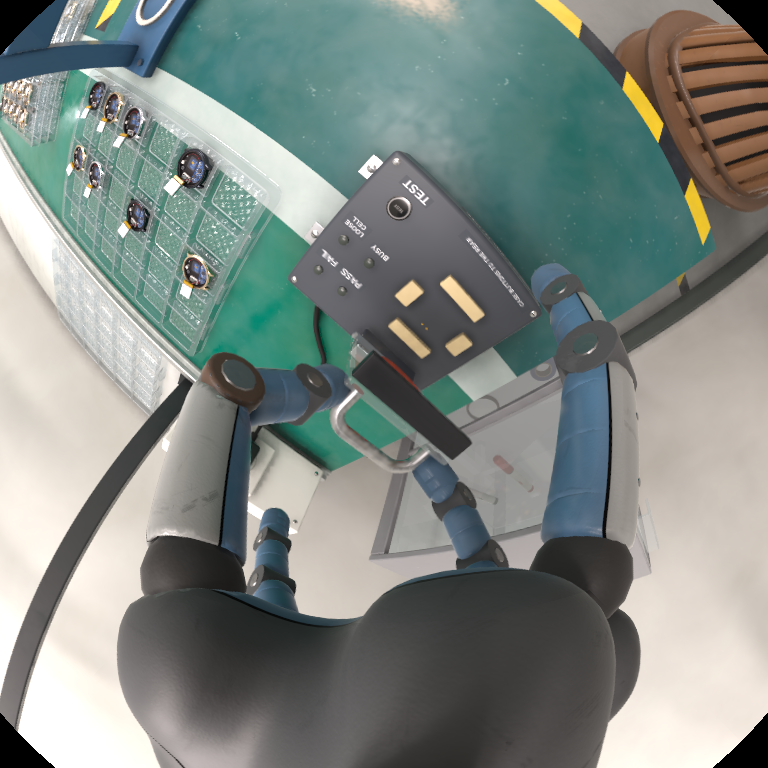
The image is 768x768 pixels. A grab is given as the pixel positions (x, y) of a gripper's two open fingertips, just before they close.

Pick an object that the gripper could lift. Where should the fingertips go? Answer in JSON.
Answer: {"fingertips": [[194, 295], [202, 245]]}

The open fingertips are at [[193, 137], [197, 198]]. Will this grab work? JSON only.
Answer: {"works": true}

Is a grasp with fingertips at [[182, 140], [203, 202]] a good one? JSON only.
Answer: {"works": true}

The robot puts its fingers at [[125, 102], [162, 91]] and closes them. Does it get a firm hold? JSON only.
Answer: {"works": false, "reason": "misses"}

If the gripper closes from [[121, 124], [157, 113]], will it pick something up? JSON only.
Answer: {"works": true}

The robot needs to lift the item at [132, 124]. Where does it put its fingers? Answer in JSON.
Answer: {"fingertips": [[135, 153], [141, 97]]}

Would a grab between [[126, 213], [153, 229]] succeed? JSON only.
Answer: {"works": true}

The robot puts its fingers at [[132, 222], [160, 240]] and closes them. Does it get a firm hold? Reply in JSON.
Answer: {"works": false, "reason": "finger_hits_object"}

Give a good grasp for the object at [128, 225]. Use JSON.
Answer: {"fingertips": [[128, 197], [150, 234]]}

